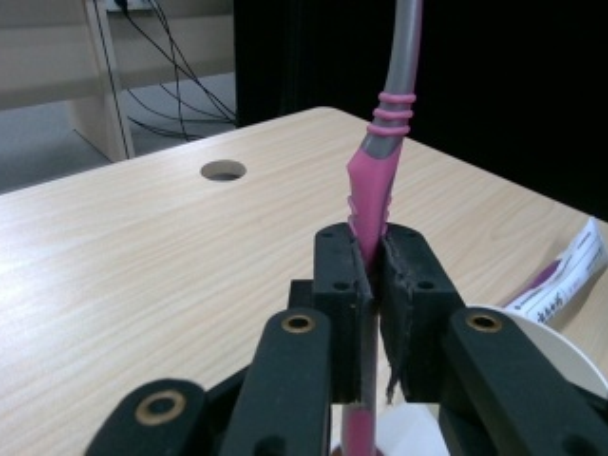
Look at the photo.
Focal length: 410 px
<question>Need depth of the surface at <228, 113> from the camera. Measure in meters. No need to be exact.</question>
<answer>2.07 meters or so.</answer>
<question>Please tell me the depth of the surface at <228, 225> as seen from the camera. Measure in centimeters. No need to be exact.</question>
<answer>It's roughly 38 centimeters from the lens.</answer>
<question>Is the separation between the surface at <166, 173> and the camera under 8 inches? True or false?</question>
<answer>false</answer>
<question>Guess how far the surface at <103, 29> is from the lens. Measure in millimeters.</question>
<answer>The surface at <103, 29> sits about 1376 millimeters away.</answer>
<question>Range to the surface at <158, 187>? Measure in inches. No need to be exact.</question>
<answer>Close to 17 inches.</answer>
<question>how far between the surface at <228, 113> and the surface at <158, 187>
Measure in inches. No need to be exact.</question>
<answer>They're about 68 inches apart.</answer>
